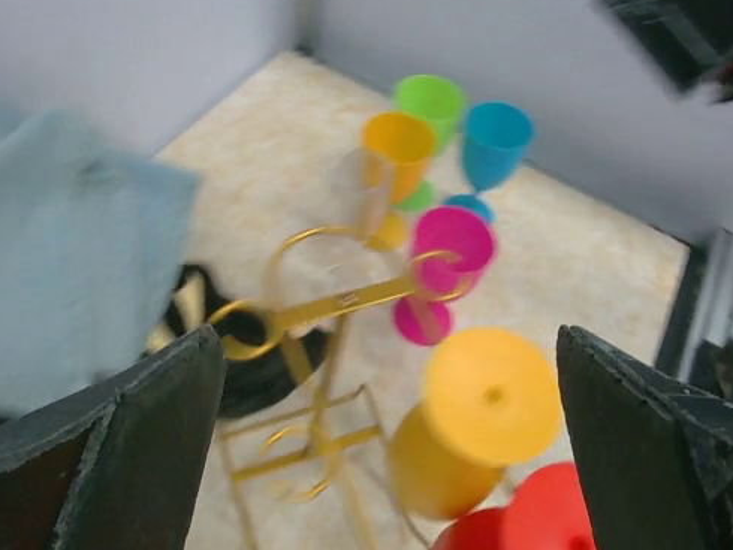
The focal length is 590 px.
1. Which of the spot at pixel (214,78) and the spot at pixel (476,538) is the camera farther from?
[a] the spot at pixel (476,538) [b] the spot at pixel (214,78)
b
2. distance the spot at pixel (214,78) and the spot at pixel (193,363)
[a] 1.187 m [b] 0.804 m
b
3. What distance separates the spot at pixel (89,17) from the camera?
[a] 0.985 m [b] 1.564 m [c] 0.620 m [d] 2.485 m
c
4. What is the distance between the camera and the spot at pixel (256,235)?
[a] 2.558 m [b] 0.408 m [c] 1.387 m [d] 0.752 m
d
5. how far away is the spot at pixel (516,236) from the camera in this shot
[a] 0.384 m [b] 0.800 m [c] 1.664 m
b
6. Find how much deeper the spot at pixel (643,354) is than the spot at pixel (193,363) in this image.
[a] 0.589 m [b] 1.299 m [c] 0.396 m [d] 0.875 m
a
